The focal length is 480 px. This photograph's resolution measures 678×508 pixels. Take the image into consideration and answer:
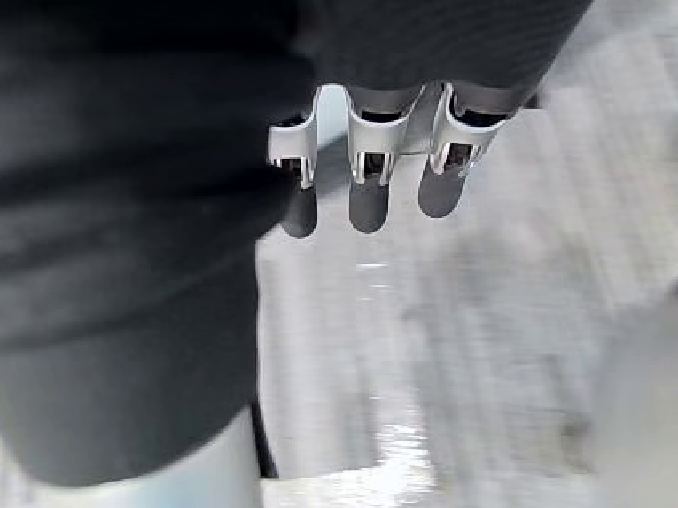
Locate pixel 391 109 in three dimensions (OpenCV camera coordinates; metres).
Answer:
(0.013, -0.035, 0.117)

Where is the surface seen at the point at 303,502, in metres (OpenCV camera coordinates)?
(-0.048, 0.334, 0.651)

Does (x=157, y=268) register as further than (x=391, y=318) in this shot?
No

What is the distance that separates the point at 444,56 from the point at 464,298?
22.46 inches

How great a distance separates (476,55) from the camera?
0.244 ft

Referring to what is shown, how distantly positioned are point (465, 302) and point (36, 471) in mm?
594

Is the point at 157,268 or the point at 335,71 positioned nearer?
the point at 157,268

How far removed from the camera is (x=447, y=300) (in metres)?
0.628

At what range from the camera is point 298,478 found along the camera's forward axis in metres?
0.663

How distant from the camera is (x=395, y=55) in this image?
0.073 meters

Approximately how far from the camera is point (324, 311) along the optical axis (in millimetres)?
706

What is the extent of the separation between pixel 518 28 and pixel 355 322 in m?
0.624

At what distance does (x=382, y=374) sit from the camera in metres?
0.644

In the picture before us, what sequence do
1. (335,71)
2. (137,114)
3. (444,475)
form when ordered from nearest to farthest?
(137,114), (335,71), (444,475)

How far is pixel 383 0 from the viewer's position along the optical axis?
62mm

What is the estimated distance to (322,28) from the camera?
0.199 ft

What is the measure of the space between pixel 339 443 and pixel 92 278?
650 millimetres

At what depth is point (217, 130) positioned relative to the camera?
5.2cm

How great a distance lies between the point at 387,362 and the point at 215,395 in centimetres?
60.2

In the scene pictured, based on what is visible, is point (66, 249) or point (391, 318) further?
point (391, 318)

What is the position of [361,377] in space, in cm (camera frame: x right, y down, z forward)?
(3.0, 16.8, 65.6)

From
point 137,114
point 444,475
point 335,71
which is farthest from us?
point 444,475

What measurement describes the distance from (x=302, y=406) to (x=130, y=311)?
67.1 cm
